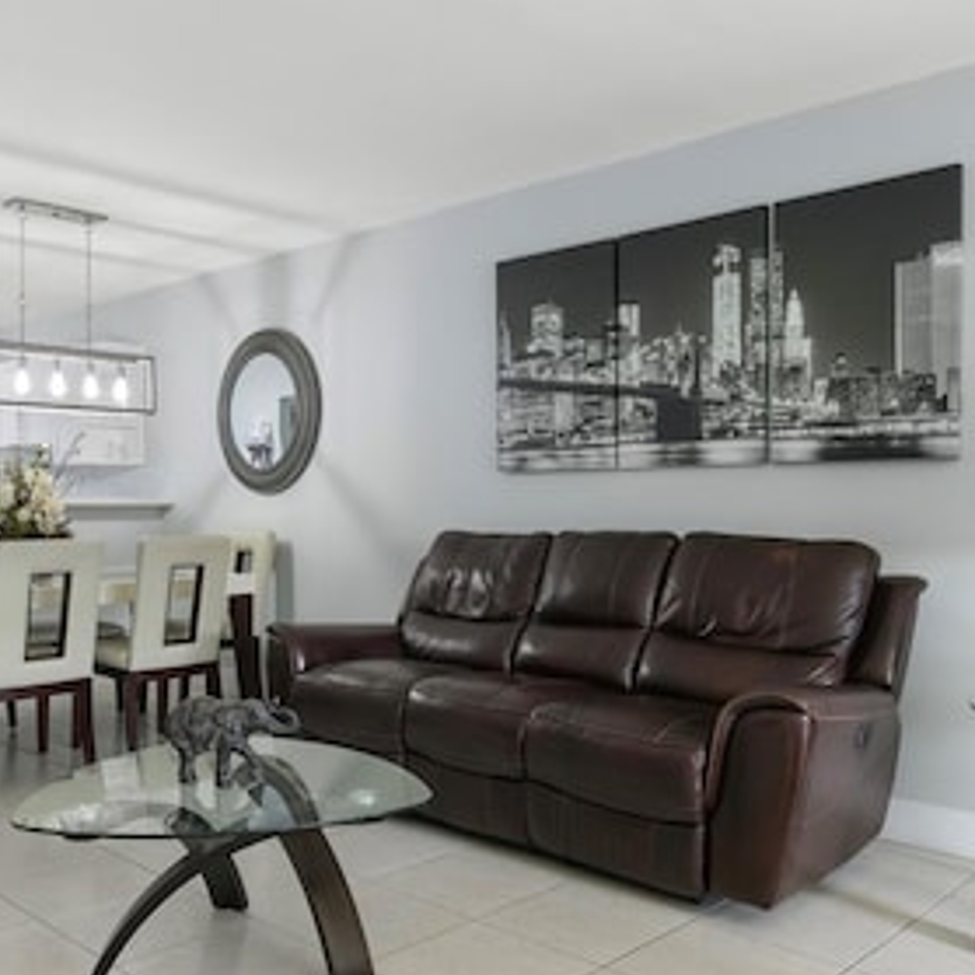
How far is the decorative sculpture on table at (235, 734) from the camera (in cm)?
259.2
